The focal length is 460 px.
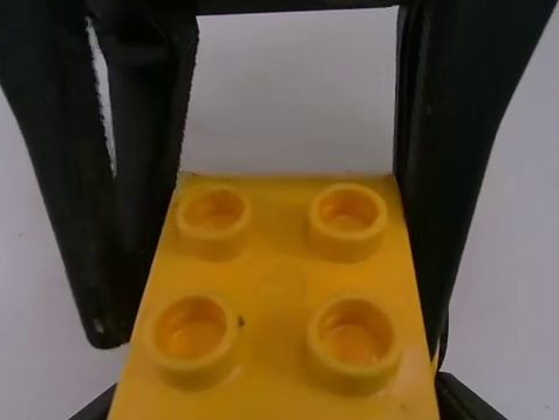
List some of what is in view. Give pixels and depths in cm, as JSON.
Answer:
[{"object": "studs", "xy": [354, 338], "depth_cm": 6.3}]

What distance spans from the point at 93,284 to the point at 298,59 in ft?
0.51

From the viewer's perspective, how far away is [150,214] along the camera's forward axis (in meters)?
0.09

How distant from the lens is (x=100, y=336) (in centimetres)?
7.8

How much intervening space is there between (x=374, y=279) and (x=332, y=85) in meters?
0.14

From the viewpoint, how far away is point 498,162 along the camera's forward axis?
155 millimetres

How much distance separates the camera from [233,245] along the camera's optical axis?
72mm

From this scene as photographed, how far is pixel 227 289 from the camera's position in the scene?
68mm

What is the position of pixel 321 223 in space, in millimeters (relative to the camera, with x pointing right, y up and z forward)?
(7, -2, 72)

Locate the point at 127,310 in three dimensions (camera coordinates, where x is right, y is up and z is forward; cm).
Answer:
(-2.6, -1.7, 7.8)

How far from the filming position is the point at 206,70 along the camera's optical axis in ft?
0.64

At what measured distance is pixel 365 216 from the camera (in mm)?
72

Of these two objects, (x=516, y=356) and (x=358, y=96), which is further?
(x=358, y=96)

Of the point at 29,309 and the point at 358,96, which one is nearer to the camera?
the point at 29,309

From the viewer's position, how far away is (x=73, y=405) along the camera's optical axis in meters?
0.10

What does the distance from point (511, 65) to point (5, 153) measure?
0.539ft

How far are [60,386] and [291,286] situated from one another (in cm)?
7.1

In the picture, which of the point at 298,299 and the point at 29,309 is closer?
the point at 298,299
